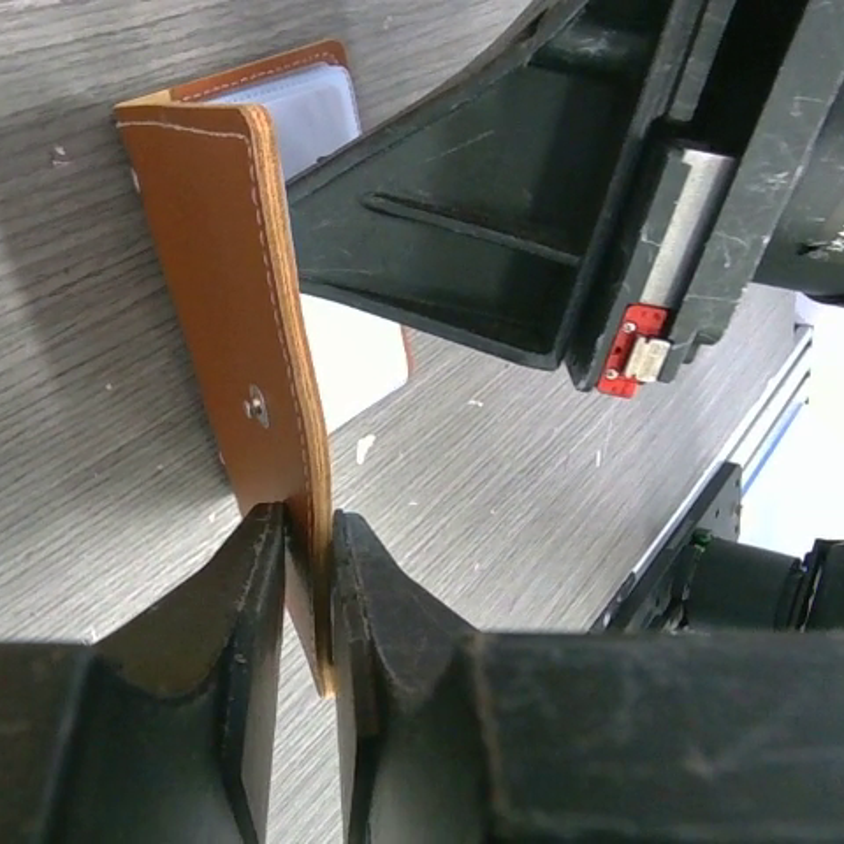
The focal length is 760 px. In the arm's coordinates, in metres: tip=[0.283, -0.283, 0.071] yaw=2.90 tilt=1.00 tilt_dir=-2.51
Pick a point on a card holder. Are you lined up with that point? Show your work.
Card holder: at (204, 145)
Spot straight below the gripper: (137, 469)
Offset right in the image ≈ -0.021 m (as if seen from straight overhead; perspective puts the point's pixel right of the landing spot)
Offset up in the image ≈ 0.067 m
Image right, in the arm's axes = (cos(yaw), sin(yaw)) = (cos(2.90), sin(2.90)) = (-0.971, 0.239)
Image up, in the arm's axes = (-sin(yaw), cos(yaw)) = (-0.239, -0.971)
Move = offset right × image right + offset up × image up = -0.021 × (-0.971, 0.239) + 0.067 × (-0.239, -0.971) = (0.004, -0.070) m
Target = tip + move = (0.283, -0.283) + (0.004, -0.070) = (0.287, -0.353) m
Length of the move = √(0.004² + (-0.070)²) = 0.070 m
Lined up (within 0.02 m)? 0.070 ≥ 0.02, so no
